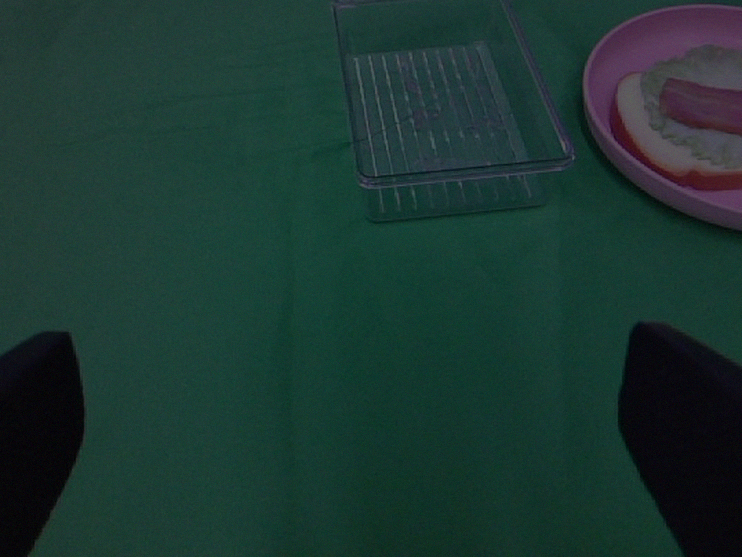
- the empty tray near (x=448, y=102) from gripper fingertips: 41.3 cm
